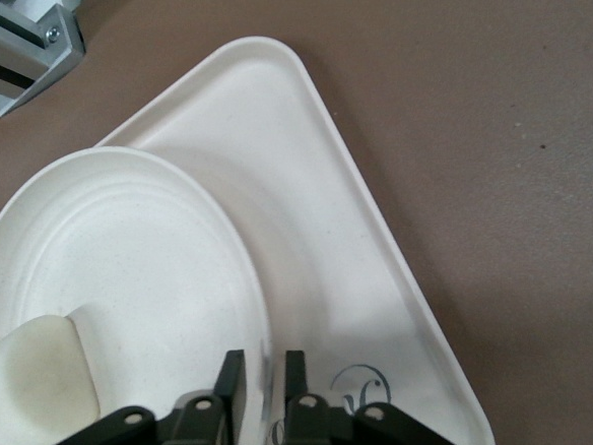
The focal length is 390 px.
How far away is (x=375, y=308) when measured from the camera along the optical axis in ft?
0.513

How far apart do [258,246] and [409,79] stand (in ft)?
0.317

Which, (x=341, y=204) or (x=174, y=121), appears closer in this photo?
(x=341, y=204)

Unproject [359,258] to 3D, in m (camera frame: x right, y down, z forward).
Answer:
(0.026, 0.015, 0.161)

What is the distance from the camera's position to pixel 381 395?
151 millimetres

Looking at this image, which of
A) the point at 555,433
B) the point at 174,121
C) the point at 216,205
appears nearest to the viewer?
the point at 555,433

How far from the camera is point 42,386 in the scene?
7.03 inches

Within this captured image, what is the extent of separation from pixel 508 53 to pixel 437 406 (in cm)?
13.7

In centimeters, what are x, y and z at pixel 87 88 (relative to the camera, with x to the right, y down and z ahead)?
(-12.7, -8.2, 23.7)

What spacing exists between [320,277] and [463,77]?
99 millimetres

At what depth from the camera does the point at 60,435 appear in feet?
0.580

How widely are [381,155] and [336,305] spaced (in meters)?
0.065

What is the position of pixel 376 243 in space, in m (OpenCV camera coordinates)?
(0.032, 0.008, 0.160)

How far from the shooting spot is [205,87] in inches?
7.77

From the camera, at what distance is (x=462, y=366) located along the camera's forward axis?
0.478 ft

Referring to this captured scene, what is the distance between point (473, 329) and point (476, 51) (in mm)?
109

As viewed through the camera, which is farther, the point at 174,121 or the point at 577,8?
the point at 174,121

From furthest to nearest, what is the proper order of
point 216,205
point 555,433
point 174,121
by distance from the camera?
point 174,121 → point 216,205 → point 555,433

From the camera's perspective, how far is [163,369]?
0.186 m

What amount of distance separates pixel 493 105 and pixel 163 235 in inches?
6.18

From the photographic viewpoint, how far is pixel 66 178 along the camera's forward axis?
8.09 inches

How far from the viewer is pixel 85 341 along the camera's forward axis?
0.205 m
